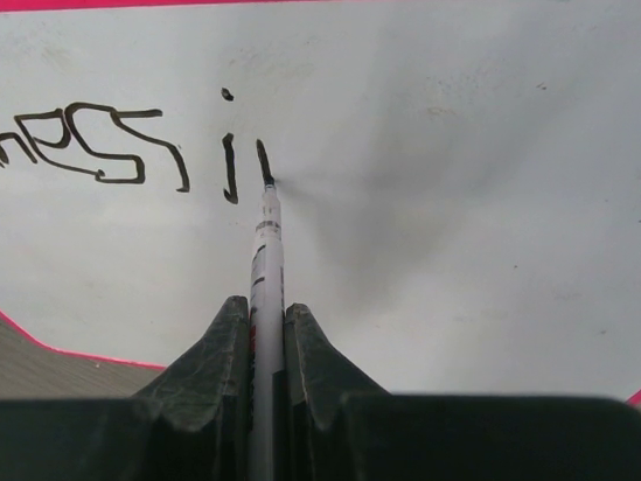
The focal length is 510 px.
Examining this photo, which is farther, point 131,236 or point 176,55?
point 131,236

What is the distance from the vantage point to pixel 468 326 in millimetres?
250

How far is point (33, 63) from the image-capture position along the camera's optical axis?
0.517ft

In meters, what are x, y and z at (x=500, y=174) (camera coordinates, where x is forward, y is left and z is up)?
(0.168, -0.057, 0.021)

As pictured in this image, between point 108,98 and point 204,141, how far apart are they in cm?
3.5

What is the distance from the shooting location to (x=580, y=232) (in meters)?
0.184

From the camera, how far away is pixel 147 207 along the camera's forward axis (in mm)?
213

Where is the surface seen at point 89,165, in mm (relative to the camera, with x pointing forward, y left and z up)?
(196, 93, 30)

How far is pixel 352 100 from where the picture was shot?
15.2 cm

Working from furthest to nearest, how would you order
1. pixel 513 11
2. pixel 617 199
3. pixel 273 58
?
pixel 617 199
pixel 273 58
pixel 513 11

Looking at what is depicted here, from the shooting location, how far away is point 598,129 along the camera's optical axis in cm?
14.8

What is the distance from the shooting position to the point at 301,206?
196 mm

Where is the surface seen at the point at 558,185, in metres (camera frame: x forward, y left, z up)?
(0.167, -0.075, 0.018)

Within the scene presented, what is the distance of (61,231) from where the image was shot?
242 millimetres

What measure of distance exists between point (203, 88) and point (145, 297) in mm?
166

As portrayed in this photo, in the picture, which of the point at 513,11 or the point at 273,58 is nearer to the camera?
the point at 513,11

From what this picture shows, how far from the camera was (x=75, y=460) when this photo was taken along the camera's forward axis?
0.031m

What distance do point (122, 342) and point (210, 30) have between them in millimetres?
274

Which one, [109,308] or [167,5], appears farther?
[109,308]

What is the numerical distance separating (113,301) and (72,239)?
64 millimetres

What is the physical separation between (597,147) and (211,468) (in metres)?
0.143

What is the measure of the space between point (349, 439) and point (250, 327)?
0.086 meters

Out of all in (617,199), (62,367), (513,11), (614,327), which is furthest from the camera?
(62,367)
